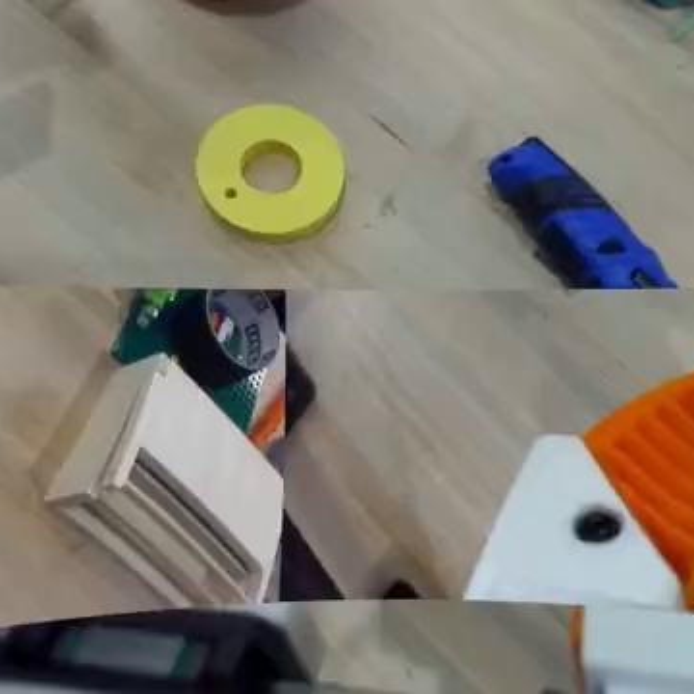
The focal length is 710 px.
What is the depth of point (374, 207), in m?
0.455
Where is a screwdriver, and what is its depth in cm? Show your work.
Pixel: (573, 220)
Edges: (543, 261), (606, 201)
Span in pixels = sqrt((606 - 543)^2 + (261 - 201)^2) = 87 px
Physical span: about 5.4 cm
Depth = focal length * physical span / span in pixels = 710 * 5.4 / 87 = 44.1 cm
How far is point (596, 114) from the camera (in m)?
0.510
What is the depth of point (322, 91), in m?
0.472
